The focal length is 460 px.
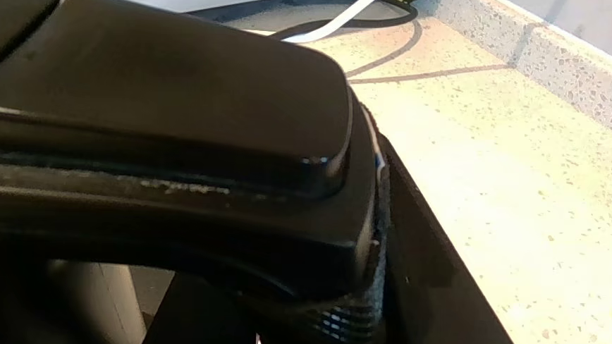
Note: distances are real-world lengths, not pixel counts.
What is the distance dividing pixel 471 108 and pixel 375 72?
8.5 cm

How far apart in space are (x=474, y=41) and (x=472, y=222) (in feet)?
0.793

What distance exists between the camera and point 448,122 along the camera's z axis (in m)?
0.368

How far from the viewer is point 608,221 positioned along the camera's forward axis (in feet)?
1.025

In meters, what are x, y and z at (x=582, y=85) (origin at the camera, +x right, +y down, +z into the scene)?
(0.230, -0.072, 0.392)

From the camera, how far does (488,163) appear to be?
1.112 ft

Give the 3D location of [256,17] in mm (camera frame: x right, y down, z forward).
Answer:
(-50, -154, 446)

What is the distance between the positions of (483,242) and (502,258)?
1.4cm

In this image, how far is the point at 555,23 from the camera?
0.408m

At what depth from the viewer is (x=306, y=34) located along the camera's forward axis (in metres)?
0.361

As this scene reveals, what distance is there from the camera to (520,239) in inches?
11.50

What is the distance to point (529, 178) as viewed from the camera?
1.089 feet

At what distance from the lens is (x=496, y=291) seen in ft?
0.860

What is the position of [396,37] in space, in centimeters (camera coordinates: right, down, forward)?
(8.9, -13.4, 45.5)

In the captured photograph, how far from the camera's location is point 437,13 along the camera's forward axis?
49.0cm

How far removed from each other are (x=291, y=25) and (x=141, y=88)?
402mm

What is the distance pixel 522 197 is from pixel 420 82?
0.135 m
